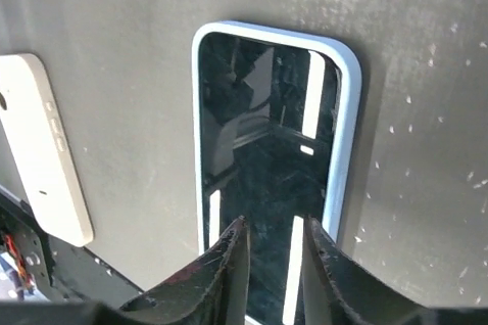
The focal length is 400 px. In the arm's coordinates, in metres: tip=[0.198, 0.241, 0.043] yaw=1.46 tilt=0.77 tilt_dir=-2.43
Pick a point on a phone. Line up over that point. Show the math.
Phone: at (17, 81)
Where the gripper would land: (307, 204)
Error right in the image ~ -0.240 m
Error up in the image ~ 0.027 m
Image right, in the arm's axes = (cos(yaw), sin(yaw)) = (cos(1.46), sin(1.46)) = (0.111, 0.994)
Image up, in the arm's axes = (-sin(yaw), cos(yaw)) = (-0.994, 0.111)
Move = error right * image right + error up * image up = -0.240 * (0.111, 0.994) + 0.027 * (-0.994, 0.111) = (-0.053, -0.236) m
Target = tip + move = (0.198, 0.241) + (-0.053, -0.236) = (0.145, 0.005) m
Distance to move = sqrt((-0.053)**2 + (-0.236)**2) = 0.242 m
Already lined up (within 0.02 m)? 0.242 >= 0.02, so no
